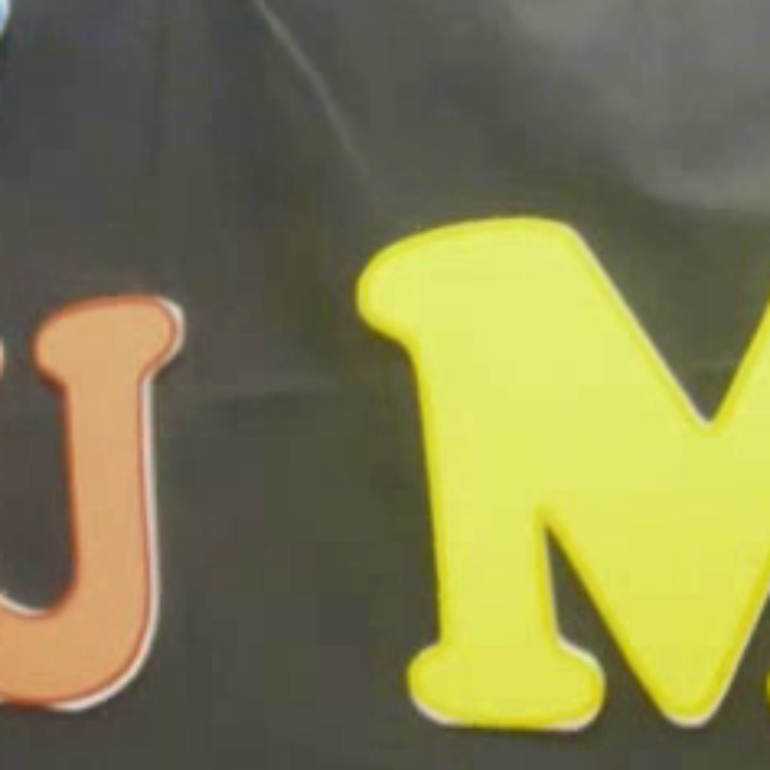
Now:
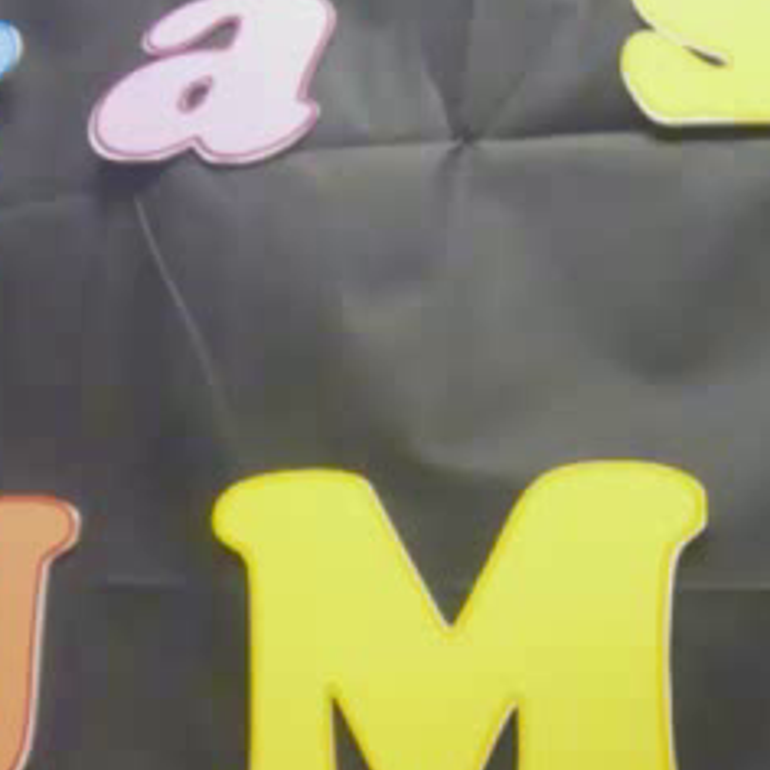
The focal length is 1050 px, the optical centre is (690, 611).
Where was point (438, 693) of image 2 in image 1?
[696, 512]
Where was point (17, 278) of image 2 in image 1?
[69, 45]
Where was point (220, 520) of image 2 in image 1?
[368, 298]
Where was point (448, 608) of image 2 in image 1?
[704, 396]
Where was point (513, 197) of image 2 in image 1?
out of view
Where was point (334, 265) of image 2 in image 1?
out of view
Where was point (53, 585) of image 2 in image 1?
[160, 407]
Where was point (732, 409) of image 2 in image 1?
out of view
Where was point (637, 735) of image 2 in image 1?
out of view
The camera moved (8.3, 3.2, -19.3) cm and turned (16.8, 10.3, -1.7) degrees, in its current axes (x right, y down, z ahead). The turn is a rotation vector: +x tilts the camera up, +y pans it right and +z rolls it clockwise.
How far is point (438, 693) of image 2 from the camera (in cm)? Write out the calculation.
In image 1: (696, 512)
Lens distortion: too large to triangulate
Depth ≈ 68.9 cm
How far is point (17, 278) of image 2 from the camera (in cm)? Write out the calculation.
In image 1: (69, 45)
Lens distortion: too large to triangulate
Depth ≈ 73.5 cm
